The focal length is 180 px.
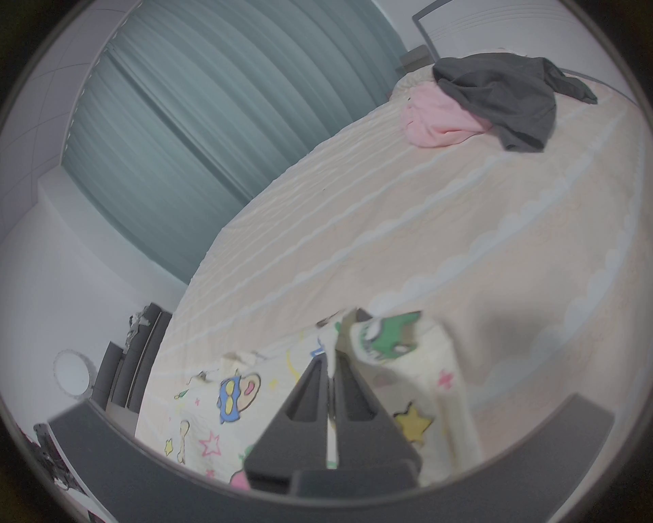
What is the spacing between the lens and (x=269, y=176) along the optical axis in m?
1.29

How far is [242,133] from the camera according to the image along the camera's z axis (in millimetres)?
1050

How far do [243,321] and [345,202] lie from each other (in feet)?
0.76

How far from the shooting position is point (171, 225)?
1.41 meters

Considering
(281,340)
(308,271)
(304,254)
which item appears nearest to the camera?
(281,340)

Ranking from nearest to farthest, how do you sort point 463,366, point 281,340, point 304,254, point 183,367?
point 463,366 → point 281,340 → point 304,254 → point 183,367

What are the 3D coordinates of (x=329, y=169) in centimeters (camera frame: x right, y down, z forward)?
(1.0, -24.7, 43.7)

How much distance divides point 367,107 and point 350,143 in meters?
0.92

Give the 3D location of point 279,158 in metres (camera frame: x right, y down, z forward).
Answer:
(-0.357, -0.795, 1.208)

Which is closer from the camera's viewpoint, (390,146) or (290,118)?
(390,146)

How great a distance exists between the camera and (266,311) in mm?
214

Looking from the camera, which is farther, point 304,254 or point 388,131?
point 388,131

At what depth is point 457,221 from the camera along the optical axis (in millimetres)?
127

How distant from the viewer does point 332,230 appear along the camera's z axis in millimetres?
235

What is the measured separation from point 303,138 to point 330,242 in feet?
4.21

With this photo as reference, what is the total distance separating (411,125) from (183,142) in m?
1.64

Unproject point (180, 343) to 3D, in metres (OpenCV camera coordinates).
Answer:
(-0.391, 0.219, 0.365)

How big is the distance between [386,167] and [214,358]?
1.327 ft

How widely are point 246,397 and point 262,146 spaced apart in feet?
4.84

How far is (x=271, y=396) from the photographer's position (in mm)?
85

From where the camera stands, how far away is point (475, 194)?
4.99 inches

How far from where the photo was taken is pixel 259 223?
532mm

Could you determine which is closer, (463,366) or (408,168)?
(463,366)
